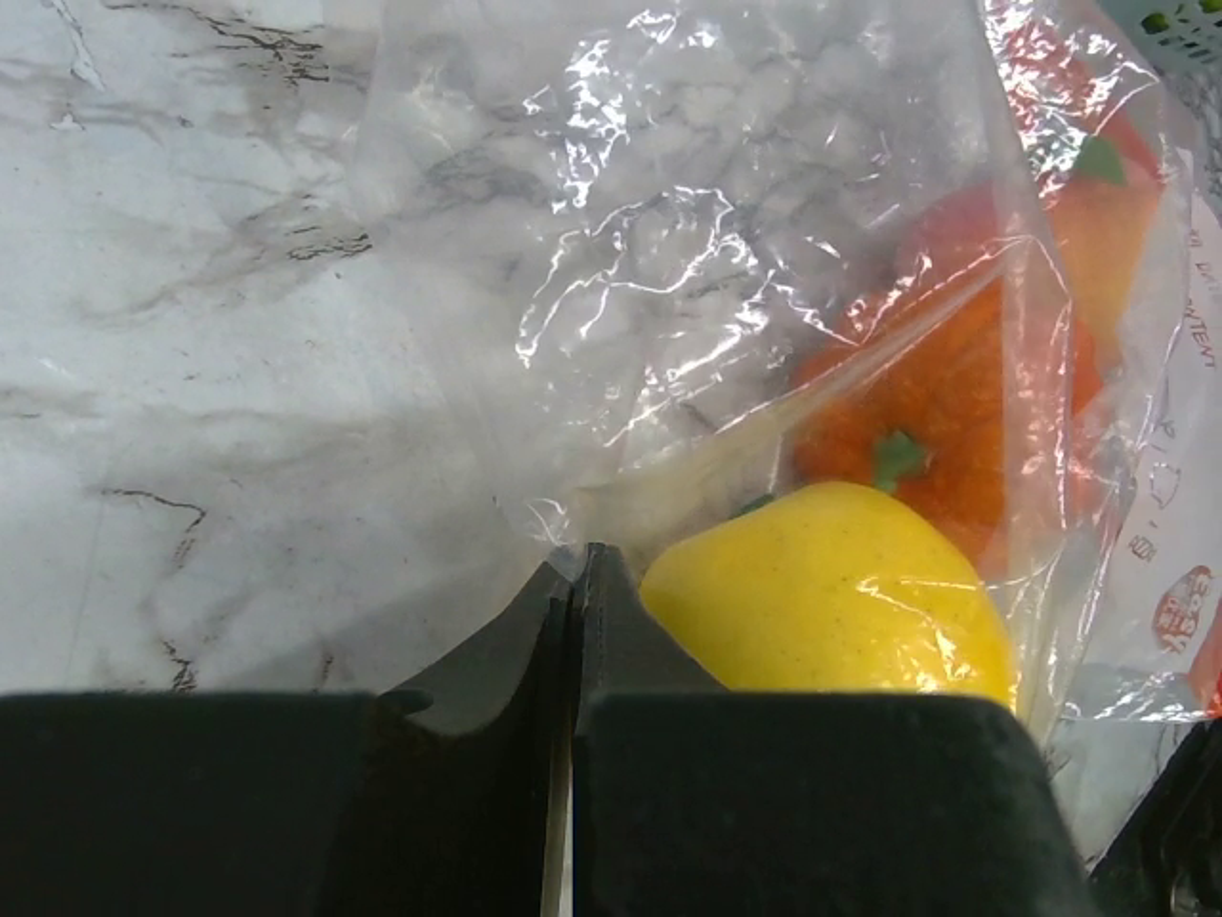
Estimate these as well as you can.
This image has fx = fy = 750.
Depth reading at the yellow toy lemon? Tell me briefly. It's 13.3 cm away.
